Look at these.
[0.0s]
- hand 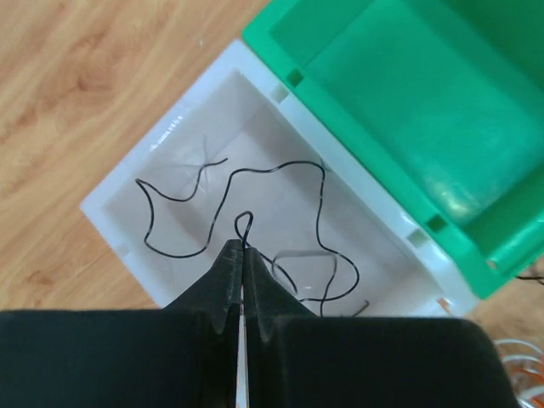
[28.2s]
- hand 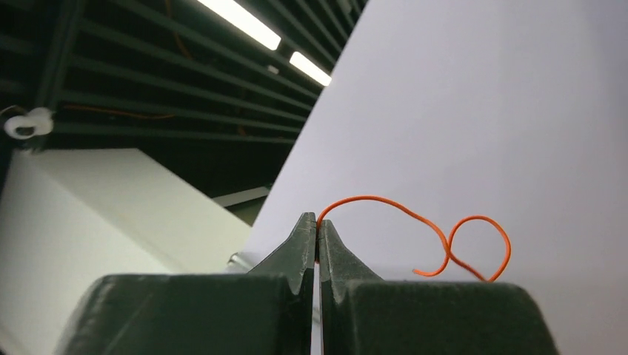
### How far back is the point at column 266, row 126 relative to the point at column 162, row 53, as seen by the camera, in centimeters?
by 153.2 centimetres

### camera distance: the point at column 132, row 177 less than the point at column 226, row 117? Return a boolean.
true

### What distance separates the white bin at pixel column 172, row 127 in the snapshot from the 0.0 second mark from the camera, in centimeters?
Roughly 17.9 centimetres.

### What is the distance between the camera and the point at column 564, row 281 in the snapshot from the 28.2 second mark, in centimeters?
It's roughly 63.7 centimetres from the lens.

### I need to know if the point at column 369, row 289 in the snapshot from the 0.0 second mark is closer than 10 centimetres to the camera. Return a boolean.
false

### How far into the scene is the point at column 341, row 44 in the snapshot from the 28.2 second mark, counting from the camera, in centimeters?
Roughly 368.1 centimetres.

